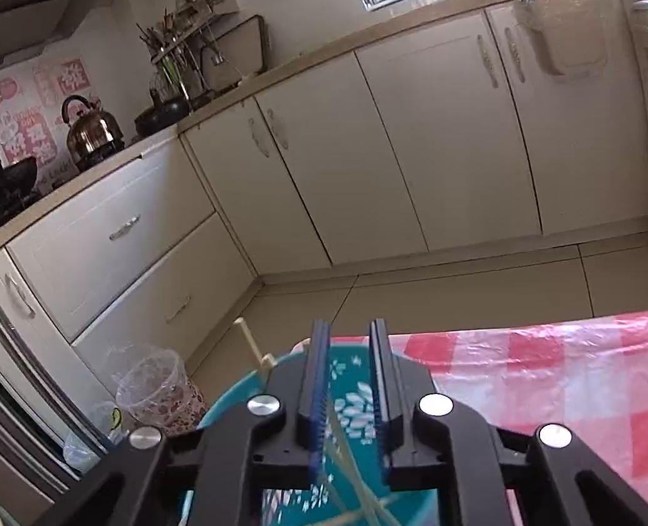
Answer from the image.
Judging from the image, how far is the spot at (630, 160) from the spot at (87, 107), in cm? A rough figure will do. 192 cm
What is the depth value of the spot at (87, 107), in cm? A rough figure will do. 126 cm
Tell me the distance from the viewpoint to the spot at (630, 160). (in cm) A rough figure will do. 76 cm
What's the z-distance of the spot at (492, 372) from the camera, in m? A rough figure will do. 0.32 m
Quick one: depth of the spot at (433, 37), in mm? 825 mm
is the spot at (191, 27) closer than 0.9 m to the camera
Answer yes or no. no
